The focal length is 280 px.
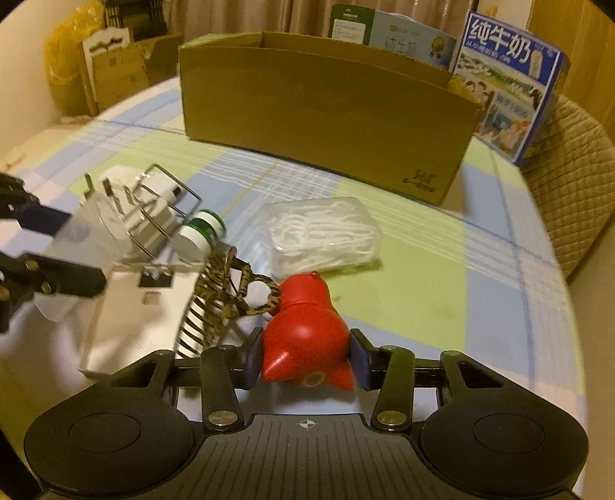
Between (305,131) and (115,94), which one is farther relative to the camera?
(115,94)

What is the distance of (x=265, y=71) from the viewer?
24.1 centimetres

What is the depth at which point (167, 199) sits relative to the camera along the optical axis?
0.790 feet

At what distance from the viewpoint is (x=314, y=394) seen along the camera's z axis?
0.156 metres

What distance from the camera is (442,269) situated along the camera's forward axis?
0.773ft

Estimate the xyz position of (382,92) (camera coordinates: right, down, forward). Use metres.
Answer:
(0.070, -0.160, 0.224)

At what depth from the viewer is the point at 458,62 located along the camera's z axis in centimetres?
44.4

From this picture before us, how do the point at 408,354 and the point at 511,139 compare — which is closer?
the point at 408,354

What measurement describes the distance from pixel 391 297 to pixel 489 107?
52.2 cm

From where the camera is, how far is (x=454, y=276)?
23.2 centimetres

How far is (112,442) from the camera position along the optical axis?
0.133 feet

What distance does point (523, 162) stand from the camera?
0.454 metres

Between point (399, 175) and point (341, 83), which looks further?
point (399, 175)

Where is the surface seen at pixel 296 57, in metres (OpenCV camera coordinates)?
(-0.010, -0.198, 0.222)

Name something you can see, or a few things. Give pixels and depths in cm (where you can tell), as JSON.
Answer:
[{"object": "leopard-print clip", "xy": [227, 292], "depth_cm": 15.3}, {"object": "clear floss case", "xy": [323, 234]}]

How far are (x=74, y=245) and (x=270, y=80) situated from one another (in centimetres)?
23.6

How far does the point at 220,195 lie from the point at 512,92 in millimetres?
567

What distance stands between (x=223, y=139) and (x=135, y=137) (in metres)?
0.154
